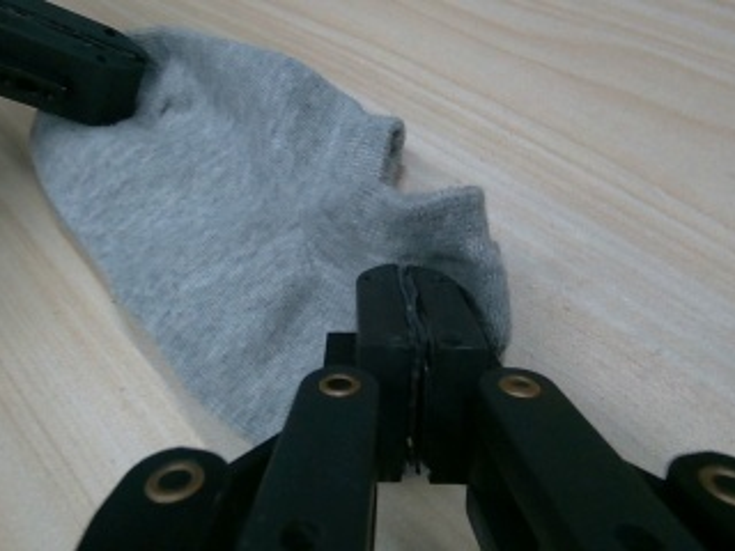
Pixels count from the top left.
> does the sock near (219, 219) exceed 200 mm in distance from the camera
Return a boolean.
False
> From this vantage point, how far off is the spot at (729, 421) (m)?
Approx. 0.104 m
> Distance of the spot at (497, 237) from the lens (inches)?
Approx. 5.1 in
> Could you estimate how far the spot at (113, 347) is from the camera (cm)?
Approx. 13.2 cm
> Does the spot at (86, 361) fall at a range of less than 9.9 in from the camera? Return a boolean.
True
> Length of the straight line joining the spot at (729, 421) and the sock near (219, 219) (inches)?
Approx. 5.0 in
